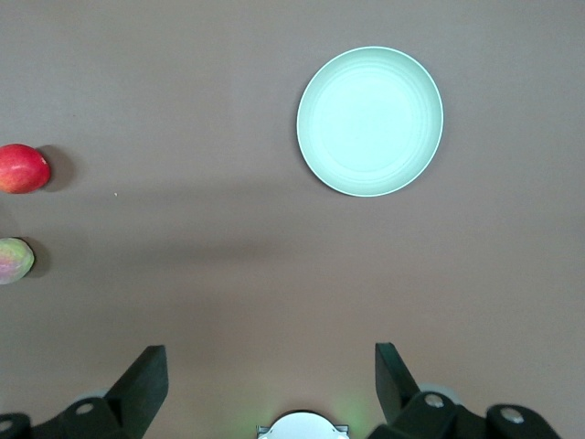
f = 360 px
Depth of the surface at [101, 196] from the viewer? (Unit: cm)
60.1 cm

Tell me which of the surface at [95, 369] and the surface at [376, 192] sits nearer to the lens.
the surface at [376, 192]

Estimate how far the surface at [293, 172] lies from the surface at [281, 132] in the physical scene. (Unit: cm)
6.7 cm

What's the camera depth reading for the surface at [281, 132]? (Unit: cm)
56.6 cm

Find the depth of the surface at [333, 265]. (Unit: cm)
61.9 cm

Along the viewing direction, how far away is the surface at [324, 182]? (Unit: cm)
56.8 cm

